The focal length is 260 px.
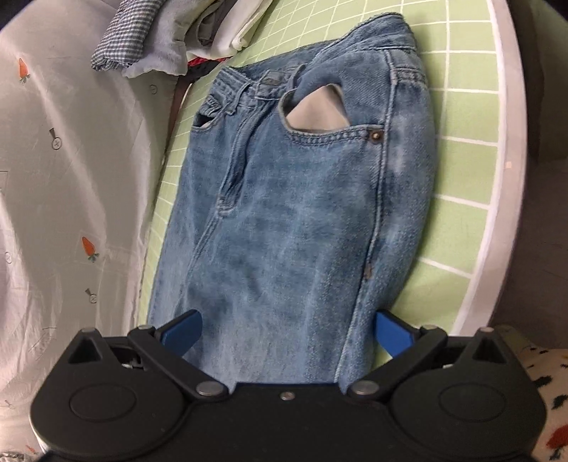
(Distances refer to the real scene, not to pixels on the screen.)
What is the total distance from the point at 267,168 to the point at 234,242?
2.87 inches

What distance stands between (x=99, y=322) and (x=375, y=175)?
2.520ft

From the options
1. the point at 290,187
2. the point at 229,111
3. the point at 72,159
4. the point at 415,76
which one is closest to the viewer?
the point at 415,76

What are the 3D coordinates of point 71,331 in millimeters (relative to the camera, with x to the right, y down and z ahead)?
(-593, 229, 508)

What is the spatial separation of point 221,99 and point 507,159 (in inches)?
13.83

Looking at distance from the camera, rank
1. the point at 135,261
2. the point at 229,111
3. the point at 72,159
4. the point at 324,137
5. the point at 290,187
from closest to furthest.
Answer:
1. the point at 324,137
2. the point at 290,187
3. the point at 229,111
4. the point at 72,159
5. the point at 135,261

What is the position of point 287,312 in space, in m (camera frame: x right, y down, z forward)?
(-0.001, 0.049, 0.195)

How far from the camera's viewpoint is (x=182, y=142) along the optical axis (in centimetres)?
50.4

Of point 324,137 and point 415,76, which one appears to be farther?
point 324,137

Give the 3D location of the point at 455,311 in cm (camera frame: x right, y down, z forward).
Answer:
(8.9, 3.5, 11.9)

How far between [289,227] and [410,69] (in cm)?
13.9

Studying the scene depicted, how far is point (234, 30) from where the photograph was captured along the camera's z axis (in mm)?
322

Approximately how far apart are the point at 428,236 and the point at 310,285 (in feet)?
0.26

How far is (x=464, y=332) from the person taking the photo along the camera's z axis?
4.45 inches

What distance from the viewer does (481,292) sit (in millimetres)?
110

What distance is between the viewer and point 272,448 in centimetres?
3.9

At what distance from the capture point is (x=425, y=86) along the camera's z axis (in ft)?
0.41

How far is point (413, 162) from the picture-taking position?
130 millimetres

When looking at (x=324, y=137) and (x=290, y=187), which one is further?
(x=290, y=187)

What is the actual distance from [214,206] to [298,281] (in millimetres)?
172

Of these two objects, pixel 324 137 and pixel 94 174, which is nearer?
pixel 324 137

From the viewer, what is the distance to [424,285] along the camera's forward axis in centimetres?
13.5

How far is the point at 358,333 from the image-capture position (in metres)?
0.14
